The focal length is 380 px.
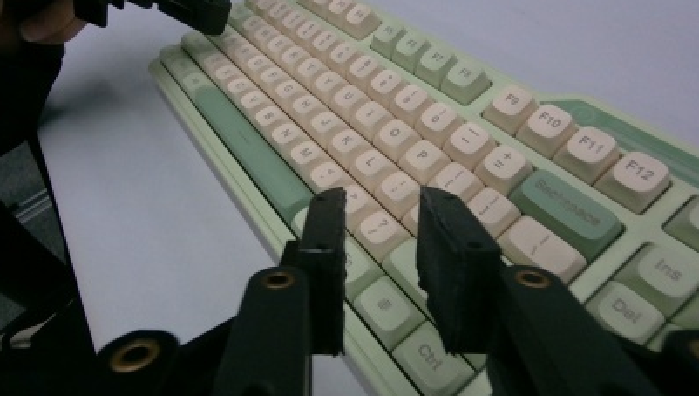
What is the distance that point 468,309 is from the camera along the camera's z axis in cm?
7.4

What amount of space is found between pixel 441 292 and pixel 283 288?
36mm

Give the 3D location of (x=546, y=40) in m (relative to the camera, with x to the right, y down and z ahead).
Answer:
(0.127, -0.101, 0.241)

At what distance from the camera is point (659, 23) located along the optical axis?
230 millimetres

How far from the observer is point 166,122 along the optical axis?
270 millimetres

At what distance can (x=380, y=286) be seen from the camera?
0.143m

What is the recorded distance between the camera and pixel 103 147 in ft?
0.878

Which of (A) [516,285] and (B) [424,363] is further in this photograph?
(B) [424,363]

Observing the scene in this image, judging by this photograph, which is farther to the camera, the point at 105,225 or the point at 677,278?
the point at 105,225

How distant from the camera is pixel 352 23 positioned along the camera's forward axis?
0.229 metres

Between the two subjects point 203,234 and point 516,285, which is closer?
point 516,285

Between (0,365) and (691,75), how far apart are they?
510mm

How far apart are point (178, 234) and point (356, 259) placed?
11.5cm

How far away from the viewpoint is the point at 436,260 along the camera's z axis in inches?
3.41

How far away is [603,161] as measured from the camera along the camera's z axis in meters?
0.144

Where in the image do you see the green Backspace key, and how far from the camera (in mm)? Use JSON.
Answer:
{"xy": [565, 213], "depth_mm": 138}

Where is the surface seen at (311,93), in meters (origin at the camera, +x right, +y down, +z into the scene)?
(-0.022, -0.060, 0.218)

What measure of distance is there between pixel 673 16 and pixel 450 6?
0.138 metres
